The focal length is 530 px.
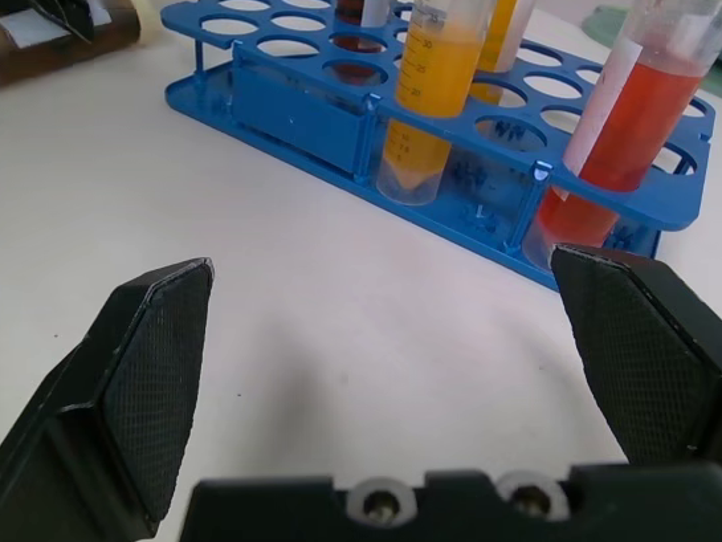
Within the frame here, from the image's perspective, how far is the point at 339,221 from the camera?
21.9 centimetres

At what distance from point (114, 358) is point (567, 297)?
0.254 ft

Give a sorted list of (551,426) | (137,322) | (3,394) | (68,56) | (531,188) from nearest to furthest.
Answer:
(137,322) → (3,394) → (551,426) → (531,188) → (68,56)

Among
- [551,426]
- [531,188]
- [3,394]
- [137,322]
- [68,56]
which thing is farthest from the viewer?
[68,56]

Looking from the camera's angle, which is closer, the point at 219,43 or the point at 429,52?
the point at 429,52

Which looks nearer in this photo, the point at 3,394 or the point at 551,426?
the point at 3,394

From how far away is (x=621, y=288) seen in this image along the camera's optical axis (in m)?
0.079

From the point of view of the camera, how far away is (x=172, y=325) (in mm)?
81

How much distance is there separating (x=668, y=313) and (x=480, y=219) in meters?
0.161

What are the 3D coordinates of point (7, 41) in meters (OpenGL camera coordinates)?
(-0.165, 0.107, -0.234)

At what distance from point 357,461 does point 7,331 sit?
4.27 inches

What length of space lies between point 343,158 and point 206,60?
0.452 ft

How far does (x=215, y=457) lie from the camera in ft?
0.440

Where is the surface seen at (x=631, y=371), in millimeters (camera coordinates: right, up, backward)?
(40, -15, -78)

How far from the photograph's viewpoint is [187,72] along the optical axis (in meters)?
0.289

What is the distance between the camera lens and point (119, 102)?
25.2 centimetres

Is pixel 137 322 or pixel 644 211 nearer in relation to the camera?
pixel 137 322

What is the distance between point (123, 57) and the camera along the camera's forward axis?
0.287 m

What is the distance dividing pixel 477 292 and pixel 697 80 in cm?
9.8

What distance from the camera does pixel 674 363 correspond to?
0.068 metres

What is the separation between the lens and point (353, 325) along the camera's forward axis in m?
0.177

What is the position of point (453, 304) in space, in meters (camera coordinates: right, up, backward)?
(0.034, -0.012, -0.195)

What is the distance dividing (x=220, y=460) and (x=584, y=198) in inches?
5.75
